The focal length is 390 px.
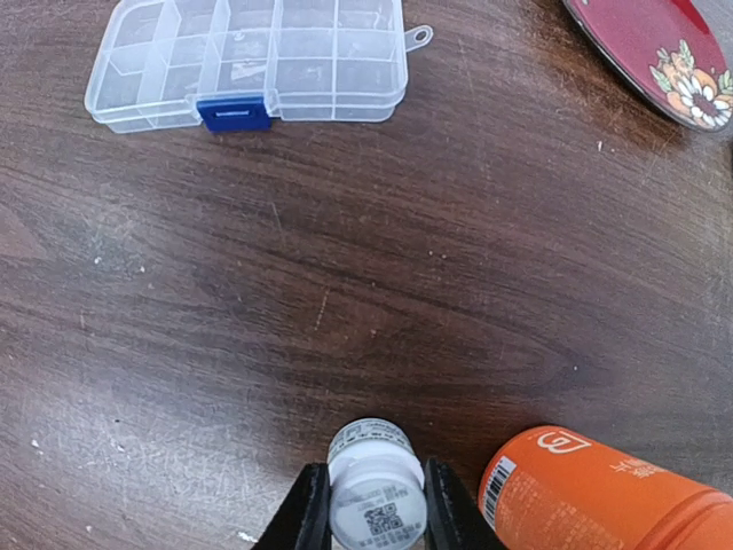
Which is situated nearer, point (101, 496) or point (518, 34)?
point (101, 496)

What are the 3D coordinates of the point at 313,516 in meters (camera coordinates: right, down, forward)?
(-0.012, 0.051, 0.069)

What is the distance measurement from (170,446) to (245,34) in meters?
0.160

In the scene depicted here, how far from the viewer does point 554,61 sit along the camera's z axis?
16.4cm

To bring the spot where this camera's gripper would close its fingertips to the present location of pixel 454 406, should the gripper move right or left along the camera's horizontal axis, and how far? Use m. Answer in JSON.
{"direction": "right", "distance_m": 0.029}

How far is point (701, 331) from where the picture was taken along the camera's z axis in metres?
0.159

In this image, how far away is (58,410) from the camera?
118 mm

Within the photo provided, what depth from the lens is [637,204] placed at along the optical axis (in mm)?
160

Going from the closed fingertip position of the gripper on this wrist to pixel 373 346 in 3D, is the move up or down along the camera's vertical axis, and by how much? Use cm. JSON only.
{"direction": "up", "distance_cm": 2.8}

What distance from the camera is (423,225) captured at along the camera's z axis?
0.475 ft

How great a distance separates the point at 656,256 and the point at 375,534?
178 millimetres

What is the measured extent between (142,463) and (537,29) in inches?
10.80

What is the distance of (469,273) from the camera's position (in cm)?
14.5

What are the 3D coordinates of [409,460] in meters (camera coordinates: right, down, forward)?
(0.010, 0.049, 0.094)

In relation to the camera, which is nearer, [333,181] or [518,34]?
[333,181]

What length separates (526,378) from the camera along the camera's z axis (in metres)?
0.143

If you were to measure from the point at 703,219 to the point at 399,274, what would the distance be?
0.187 metres

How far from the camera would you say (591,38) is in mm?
147

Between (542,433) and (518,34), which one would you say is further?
(518,34)

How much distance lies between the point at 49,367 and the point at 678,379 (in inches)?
11.67

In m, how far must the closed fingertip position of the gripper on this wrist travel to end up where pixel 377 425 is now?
0.032

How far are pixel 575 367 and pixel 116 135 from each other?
22.0 centimetres

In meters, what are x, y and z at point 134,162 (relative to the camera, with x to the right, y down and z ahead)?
(-0.097, -0.045, 0.134)

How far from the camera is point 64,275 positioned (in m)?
0.125

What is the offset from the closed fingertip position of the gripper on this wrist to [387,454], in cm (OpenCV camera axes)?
(0.2, -0.7, 0.3)
